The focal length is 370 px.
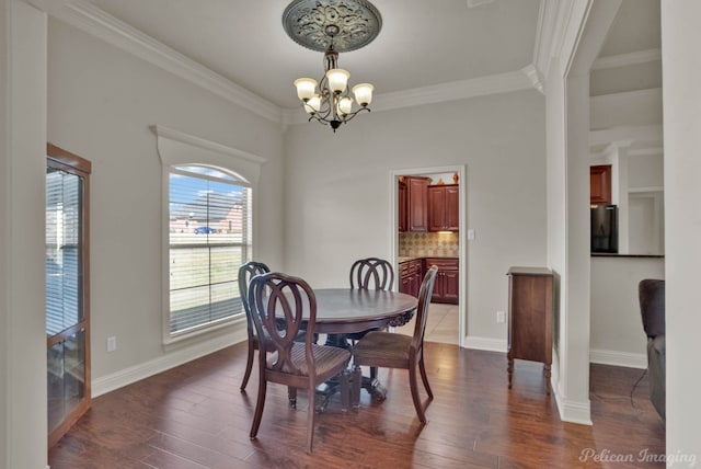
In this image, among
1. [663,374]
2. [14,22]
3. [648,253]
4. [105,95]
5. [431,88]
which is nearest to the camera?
[14,22]

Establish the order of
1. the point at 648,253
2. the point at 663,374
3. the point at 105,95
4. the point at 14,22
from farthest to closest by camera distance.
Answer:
the point at 648,253
the point at 105,95
the point at 663,374
the point at 14,22

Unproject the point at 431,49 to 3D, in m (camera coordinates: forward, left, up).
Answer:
(3.37, -0.74, 1.69)

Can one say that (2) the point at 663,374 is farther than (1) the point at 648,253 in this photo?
No

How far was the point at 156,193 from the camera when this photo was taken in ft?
11.0

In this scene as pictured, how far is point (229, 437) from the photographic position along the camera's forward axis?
2.26 meters

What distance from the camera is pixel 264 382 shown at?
2.30 meters

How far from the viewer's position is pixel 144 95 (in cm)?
324

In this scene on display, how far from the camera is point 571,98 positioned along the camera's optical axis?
95.9 inches

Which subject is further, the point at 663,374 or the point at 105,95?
the point at 105,95

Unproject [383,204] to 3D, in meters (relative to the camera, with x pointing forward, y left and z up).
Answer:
(4.55, -0.41, 0.37)

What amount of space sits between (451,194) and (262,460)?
563cm

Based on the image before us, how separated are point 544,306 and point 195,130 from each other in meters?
3.61

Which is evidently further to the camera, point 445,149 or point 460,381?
point 445,149

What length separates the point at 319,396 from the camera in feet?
8.95

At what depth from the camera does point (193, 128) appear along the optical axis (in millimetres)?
3723

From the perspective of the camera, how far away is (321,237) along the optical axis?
4.93m

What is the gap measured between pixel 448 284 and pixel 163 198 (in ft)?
16.0

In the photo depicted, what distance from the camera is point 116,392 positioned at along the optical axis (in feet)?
9.52

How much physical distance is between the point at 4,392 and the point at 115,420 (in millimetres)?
1019

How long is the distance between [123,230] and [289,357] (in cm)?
190

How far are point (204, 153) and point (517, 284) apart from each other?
3207 mm

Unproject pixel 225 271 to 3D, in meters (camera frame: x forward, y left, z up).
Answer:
(4.17, 1.42, -0.41)
